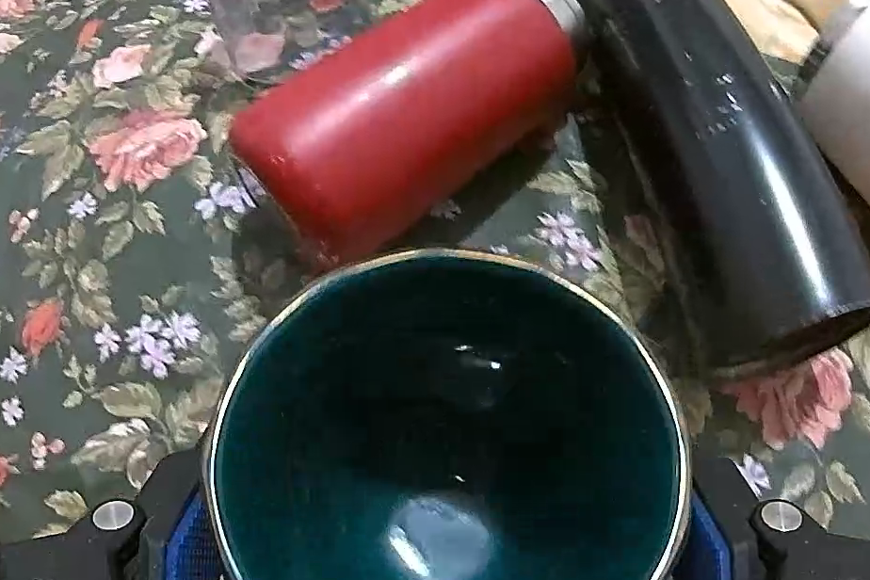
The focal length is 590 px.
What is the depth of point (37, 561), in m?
0.060
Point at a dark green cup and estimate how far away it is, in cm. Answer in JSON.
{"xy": [449, 477], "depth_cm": 12.1}
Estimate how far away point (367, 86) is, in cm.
16.0
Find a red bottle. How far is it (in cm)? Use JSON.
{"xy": [407, 115], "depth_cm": 16.2}
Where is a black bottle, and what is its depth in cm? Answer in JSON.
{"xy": [717, 157], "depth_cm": 15.0}
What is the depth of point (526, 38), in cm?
17.5
